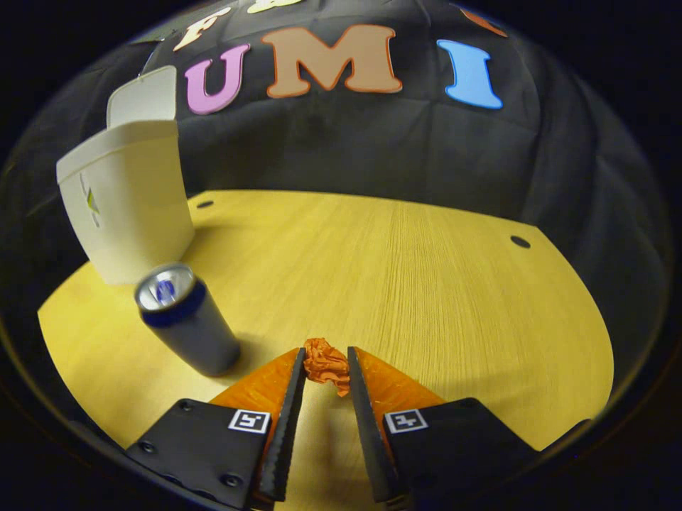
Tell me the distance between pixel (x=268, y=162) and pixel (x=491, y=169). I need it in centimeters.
60.4 cm

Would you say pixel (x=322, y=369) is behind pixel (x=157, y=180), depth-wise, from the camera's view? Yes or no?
No

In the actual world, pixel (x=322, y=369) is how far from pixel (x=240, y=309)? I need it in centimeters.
15.3 cm

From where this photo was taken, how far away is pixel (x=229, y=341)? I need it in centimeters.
16.5 cm

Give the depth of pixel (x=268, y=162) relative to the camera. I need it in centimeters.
60.3 cm

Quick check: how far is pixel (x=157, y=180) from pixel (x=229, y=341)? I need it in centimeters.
28.5 cm

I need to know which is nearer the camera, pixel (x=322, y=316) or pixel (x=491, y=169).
Pixel (x=322, y=316)

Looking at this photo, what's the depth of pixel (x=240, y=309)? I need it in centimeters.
23.8 cm

